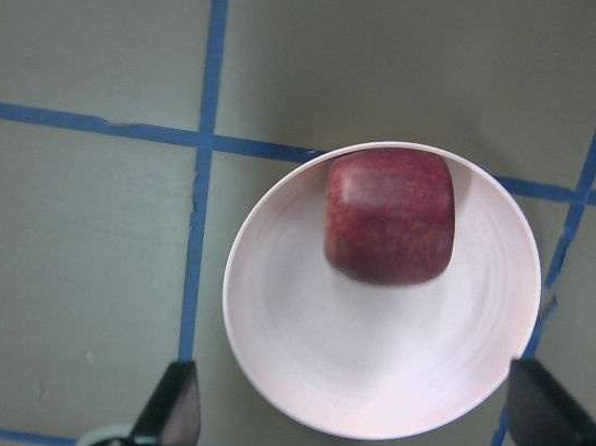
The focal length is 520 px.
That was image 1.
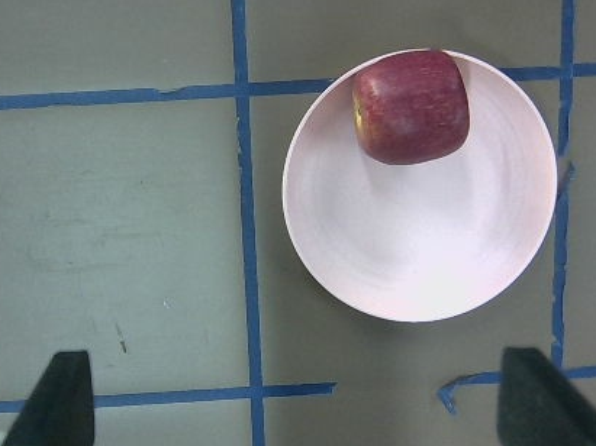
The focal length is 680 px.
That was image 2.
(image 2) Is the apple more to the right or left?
right
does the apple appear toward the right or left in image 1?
right
